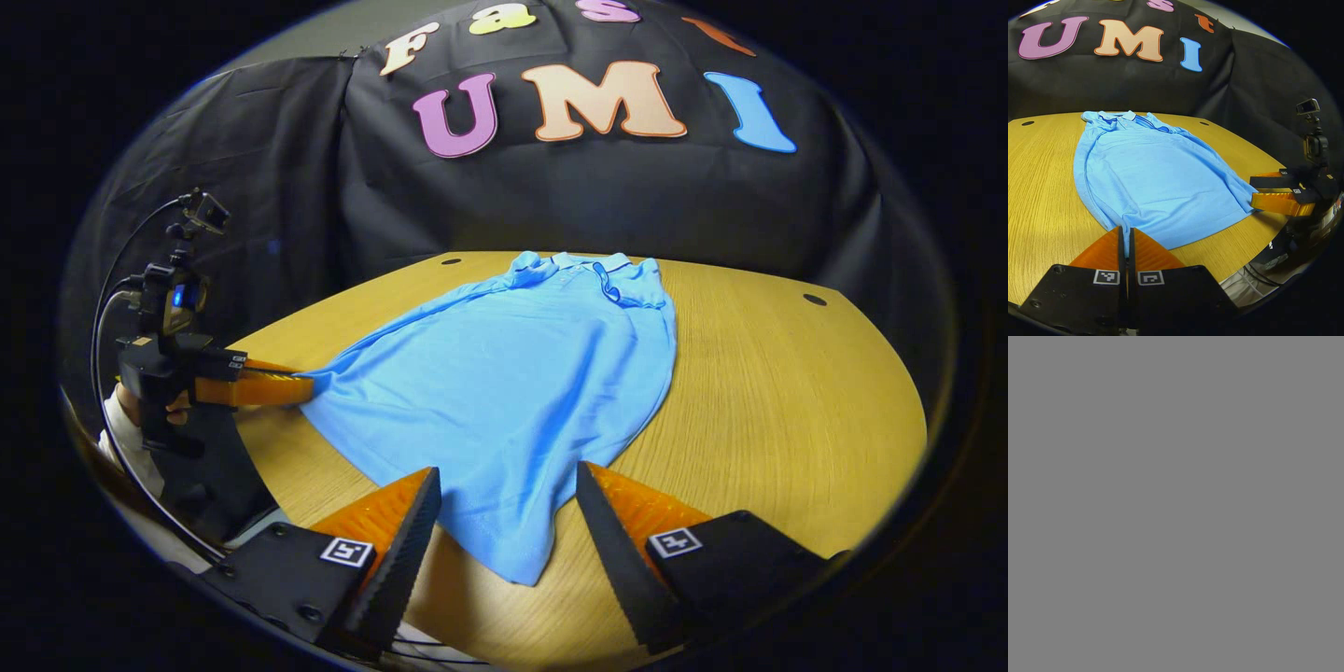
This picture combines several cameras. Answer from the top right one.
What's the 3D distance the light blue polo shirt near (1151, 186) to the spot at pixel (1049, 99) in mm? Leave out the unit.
610
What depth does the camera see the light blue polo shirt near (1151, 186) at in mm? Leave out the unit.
209
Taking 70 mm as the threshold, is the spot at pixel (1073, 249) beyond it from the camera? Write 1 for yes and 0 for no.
1
